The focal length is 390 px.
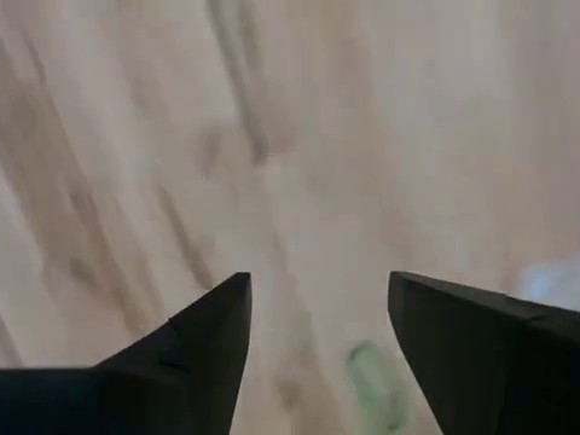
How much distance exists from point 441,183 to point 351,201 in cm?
6.4

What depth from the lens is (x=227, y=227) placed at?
0.276 m

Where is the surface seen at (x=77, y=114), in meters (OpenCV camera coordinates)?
(-0.142, -0.069, 0.259)

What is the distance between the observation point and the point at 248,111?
10.27 inches

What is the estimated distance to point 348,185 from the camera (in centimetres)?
27.2

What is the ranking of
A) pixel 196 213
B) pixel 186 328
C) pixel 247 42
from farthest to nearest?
pixel 196 213 → pixel 247 42 → pixel 186 328

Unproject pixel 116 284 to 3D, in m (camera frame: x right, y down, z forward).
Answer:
(-0.127, 0.049, 0.283)

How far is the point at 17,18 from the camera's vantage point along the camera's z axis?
9.72 inches

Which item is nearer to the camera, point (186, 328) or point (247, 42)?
point (186, 328)

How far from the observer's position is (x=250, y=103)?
0.852 ft

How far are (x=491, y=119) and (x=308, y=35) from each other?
0.133m

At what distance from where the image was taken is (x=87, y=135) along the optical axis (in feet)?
0.860

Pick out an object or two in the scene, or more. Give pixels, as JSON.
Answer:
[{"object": "green band", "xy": [375, 373]}]

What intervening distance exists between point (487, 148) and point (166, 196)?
0.730 feet

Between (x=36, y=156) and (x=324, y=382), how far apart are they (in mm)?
265

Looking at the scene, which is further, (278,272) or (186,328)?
(278,272)

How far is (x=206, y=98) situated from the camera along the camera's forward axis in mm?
259

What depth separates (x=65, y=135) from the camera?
262mm
